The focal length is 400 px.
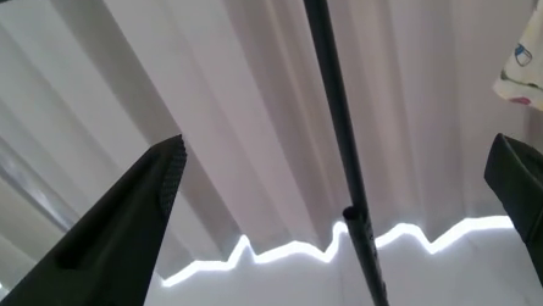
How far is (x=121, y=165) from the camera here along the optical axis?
113.7cm

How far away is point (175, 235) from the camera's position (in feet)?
4.315

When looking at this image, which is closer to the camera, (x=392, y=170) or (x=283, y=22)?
(x=283, y=22)

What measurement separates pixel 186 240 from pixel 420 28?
3.152ft

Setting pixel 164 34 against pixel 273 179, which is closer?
pixel 164 34

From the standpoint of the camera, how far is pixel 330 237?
1299mm

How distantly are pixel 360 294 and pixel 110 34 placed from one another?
3.163 ft

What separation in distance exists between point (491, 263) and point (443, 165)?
0.329 meters

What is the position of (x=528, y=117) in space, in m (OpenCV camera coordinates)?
(0.663, -0.091, 0.962)

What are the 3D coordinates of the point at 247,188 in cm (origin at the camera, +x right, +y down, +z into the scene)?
(-7.1, 10.8, 118.6)

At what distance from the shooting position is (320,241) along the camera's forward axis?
127.7 centimetres

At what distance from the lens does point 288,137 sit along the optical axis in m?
1.049

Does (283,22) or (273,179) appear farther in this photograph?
(273,179)

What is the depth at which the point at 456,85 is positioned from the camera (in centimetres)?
92.9

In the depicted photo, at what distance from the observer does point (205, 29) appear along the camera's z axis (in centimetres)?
86.7

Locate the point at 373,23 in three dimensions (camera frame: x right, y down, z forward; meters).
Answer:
(0.225, -0.283, 0.854)

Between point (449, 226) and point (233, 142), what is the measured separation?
0.722 m

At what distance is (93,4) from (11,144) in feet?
1.726

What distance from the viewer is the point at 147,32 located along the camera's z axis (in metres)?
0.883

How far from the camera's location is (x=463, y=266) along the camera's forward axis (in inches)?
44.12

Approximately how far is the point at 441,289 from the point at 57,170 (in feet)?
3.803
